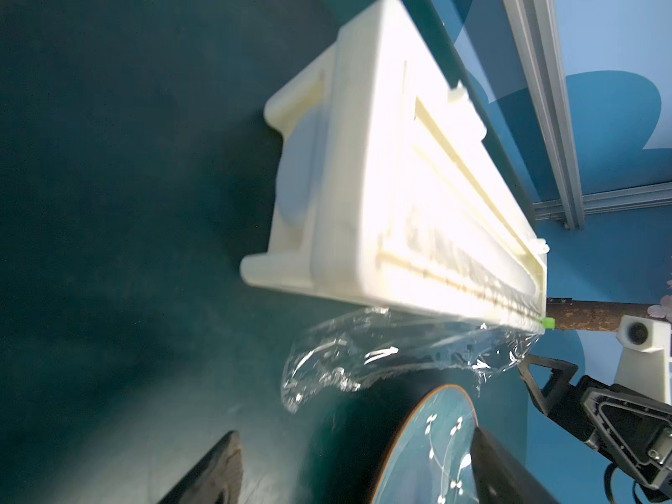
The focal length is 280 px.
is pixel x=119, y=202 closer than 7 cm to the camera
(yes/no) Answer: No.
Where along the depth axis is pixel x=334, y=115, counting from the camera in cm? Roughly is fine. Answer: 9 cm.
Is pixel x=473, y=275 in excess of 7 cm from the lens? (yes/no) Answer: Yes.
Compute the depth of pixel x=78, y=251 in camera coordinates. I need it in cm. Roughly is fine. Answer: 10 cm.
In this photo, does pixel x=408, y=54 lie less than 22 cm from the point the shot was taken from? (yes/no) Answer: Yes.
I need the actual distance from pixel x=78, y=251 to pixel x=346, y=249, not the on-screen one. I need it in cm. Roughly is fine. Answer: 9 cm.
